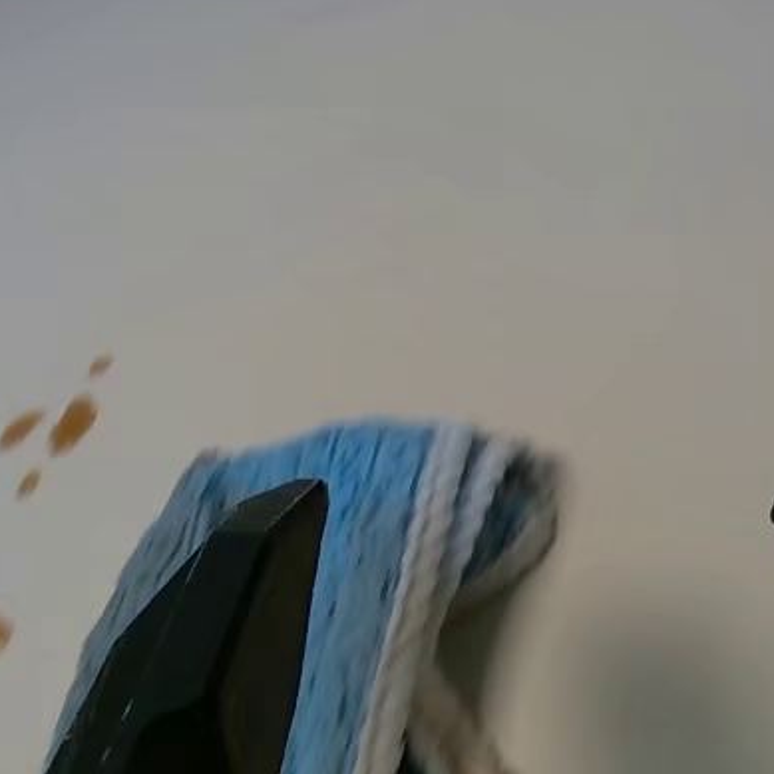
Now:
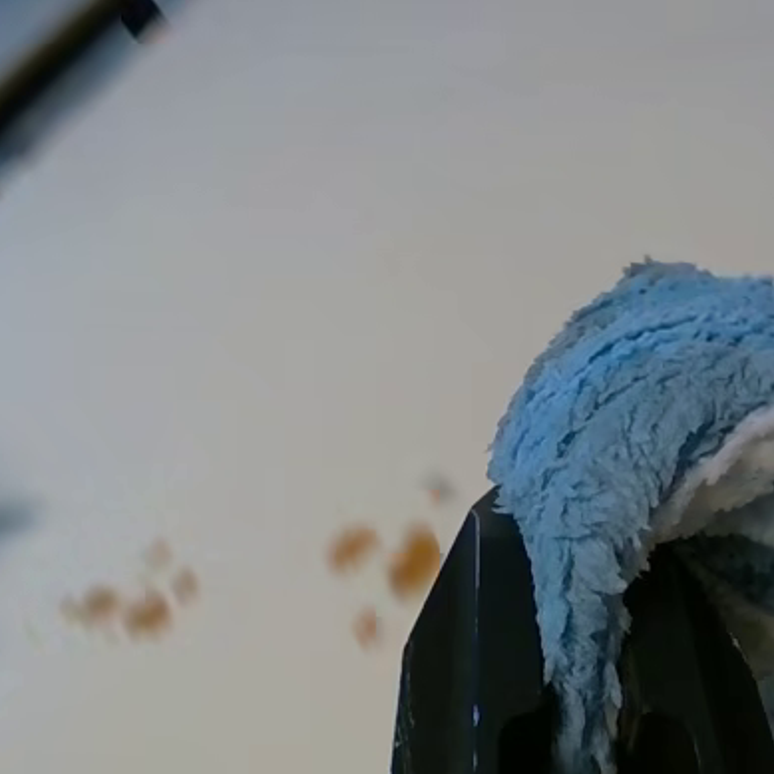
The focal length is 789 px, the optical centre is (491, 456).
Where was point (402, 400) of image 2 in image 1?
[75, 326]
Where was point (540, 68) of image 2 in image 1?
[213, 60]
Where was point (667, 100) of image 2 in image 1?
[305, 62]
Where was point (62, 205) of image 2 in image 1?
out of view
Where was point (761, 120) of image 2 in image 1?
[369, 61]
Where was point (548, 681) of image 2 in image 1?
on the gripper
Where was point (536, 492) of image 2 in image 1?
moved
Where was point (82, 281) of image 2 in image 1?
out of view
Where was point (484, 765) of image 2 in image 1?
on the gripper
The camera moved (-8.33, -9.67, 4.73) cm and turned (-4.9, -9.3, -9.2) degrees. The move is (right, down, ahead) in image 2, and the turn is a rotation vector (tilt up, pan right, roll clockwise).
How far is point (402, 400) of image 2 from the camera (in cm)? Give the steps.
Same point in image 1: (75, 326)
Lens distortion: small
With the camera's turn undone = (75, 326) rotated by (4.9, 9.3, 9.2) degrees = (249, 214)
Parallax in y = 214 − 400 = -186 px
Pixels from centre = 214 − 456 = -242 px
Depth = (focal length × move down − pixels from centre × move ahead) / parallax = (789 × (-9.67) − (-242) × 4.73) / (-186) = (-7629.63 − (-1144.66)) / (-186) = -6484.97 / (-186) = 34.9 cm
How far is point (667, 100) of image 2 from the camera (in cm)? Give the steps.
Same point in image 1: (305, 62)
Lens distortion: small
With the camera's turn undone = (305, 62) rotated by (4.9, 9.3, 9.2) degrees = (502, -33)
Parallax in x = 502 − 667 = -165 px
Pixels from centre = 502 − 491 = 11 px
Depth = (focal length × move right − pixels from centre × move ahead) / parallax = (789 × (-8.33) − 11 × 4.73) / (-165) = (-6572.37 − 52.03) / (-165) = -6624.4 / (-165) = 40.1 cm
